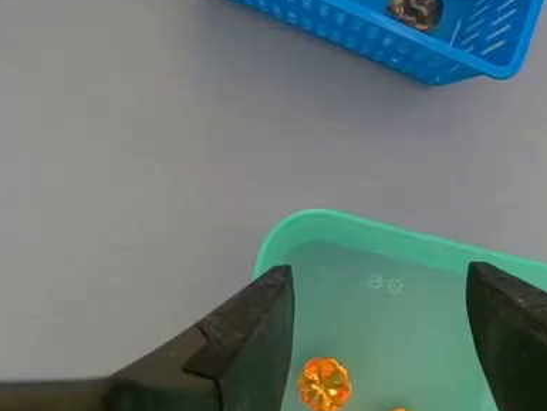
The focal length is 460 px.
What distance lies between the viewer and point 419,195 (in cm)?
21.3

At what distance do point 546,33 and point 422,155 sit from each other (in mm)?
94

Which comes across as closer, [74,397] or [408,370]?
[74,397]

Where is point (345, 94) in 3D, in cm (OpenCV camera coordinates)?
(3.5, -5.3, 21.8)

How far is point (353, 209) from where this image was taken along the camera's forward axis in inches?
8.37

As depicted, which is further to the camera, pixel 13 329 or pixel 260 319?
pixel 13 329

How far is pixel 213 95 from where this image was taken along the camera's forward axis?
21.9 cm

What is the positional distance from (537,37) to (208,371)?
0.784 feet

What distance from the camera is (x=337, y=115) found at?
21.7 centimetres

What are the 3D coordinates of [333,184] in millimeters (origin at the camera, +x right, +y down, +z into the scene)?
(28, -10, 214)

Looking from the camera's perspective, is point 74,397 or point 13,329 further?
point 13,329

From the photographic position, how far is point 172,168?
0.707 ft

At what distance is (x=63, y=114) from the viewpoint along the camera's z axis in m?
0.218

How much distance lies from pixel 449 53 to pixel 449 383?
0.145 m

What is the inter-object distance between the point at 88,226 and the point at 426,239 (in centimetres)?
14.5

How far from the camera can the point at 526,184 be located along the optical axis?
0.213m

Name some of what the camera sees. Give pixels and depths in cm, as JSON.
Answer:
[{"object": "teal bin", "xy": [452, 279], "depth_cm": 20.8}]

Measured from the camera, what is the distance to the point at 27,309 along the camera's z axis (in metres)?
0.210
